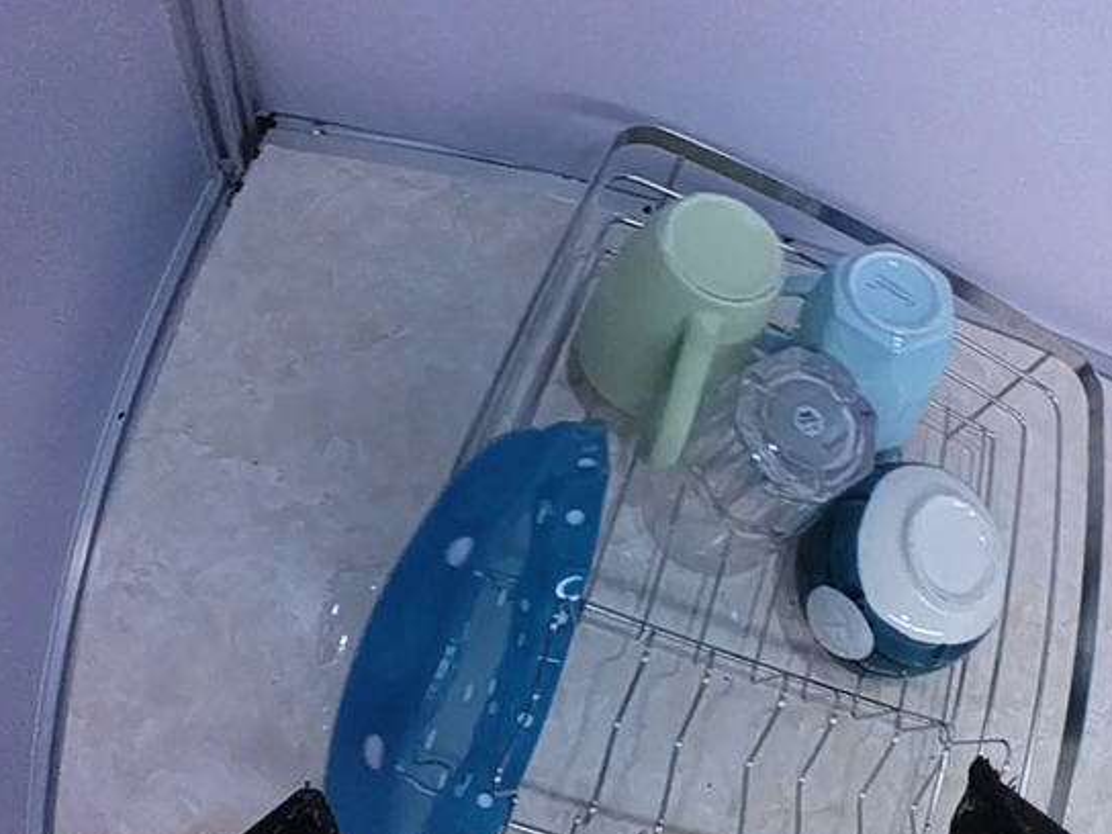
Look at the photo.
Q1. Is the green mug at [681, 303] narrower than 4.9 in or not? Reply YES or NO.
A1. YES.

Q2. To end up at the light blue mug at [882, 309], should the green mug at [681, 303] be nudged left or right?
A2. right

